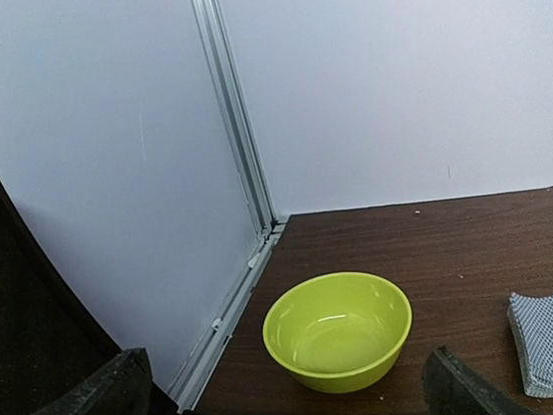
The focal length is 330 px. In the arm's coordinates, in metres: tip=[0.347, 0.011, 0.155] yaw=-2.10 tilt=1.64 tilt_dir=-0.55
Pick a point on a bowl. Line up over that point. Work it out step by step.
Bowl: pixel (337, 330)
Where the gripper would land: below the image
Gap right in the image: about 0.016 m
Gap up in the image: about 0.149 m
Image right, in the arm's axes = (cos(yaw), sin(yaw)) = (cos(-2.10), sin(-2.10)) = (-0.505, -0.863)
Image up, in the arm's axes = (-sin(yaw), cos(yaw)) = (0.863, -0.505)
Move = gap right * image right + gap up * image up = 0.016 * (-0.505, -0.863) + 0.149 * (0.863, -0.505) = (0.121, -0.089) m
Target = tip + move = (0.347, 0.011) + (0.121, -0.089) = (0.468, -0.078) m
Distance to move = sqrt(0.121^2 + (-0.089)^2) = 0.150 m
Already lined up (within 0.02 m)? 0.150 >= 0.02, so no
